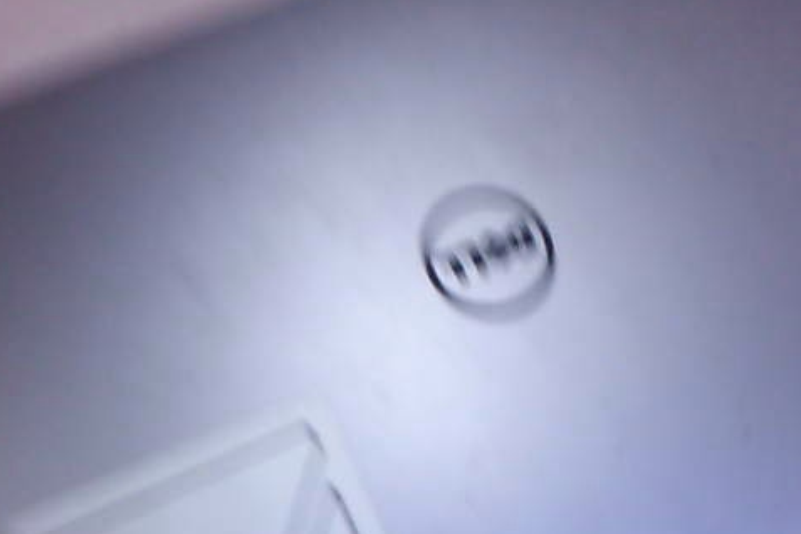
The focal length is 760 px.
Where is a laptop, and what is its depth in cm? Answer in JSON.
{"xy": [439, 323], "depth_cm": 22.0}
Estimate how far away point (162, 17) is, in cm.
26.9
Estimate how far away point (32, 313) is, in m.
0.219
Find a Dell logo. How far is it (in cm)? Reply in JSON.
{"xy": [487, 244], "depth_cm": 22.7}
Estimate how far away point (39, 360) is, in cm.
21.5
